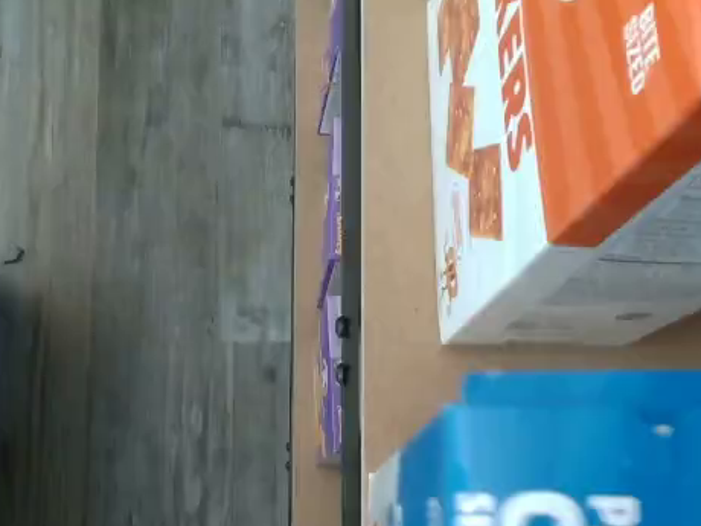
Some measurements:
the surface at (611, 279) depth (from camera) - 243 mm.
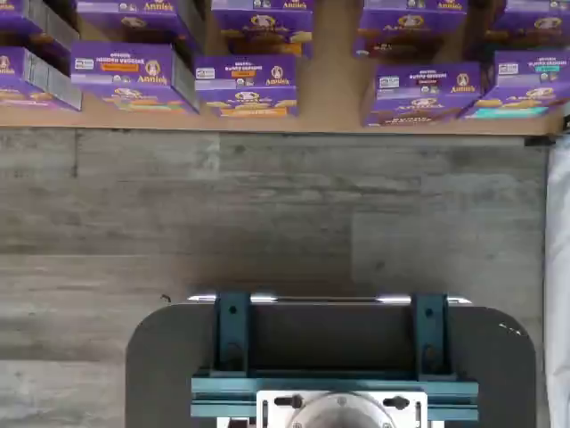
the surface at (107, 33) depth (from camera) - 810 mm.
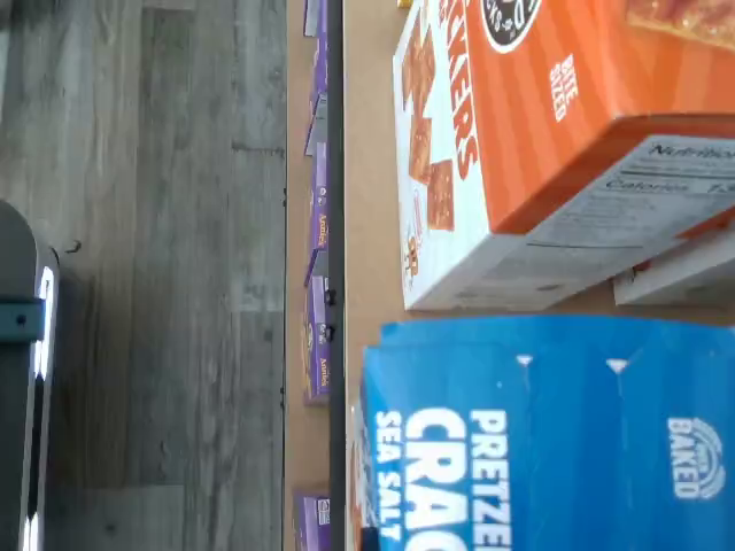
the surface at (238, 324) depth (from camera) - 1048 mm.
